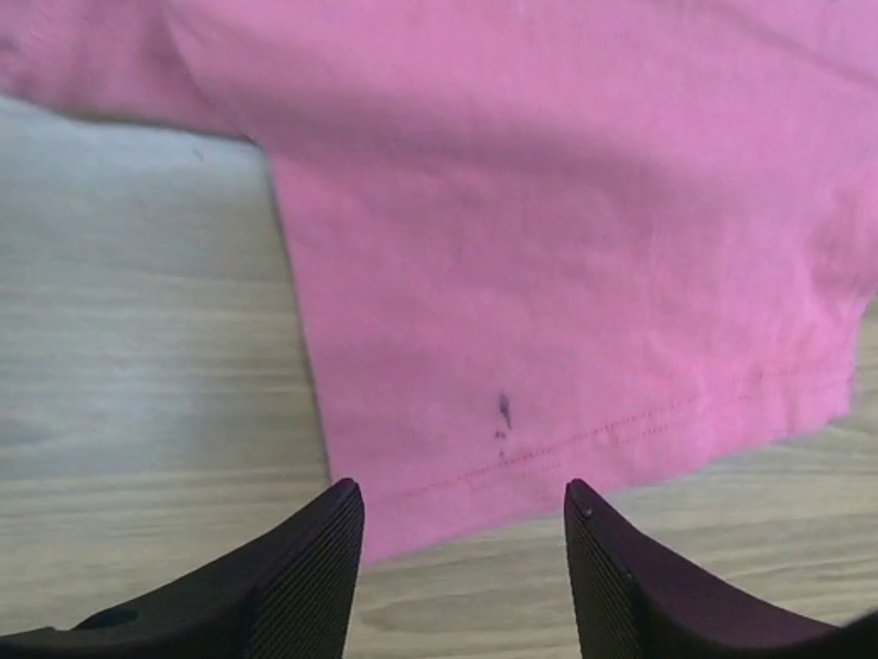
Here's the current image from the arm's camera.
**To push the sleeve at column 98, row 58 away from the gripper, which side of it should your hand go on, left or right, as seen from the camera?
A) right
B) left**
A) right

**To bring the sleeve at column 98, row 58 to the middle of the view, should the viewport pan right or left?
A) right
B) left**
B) left

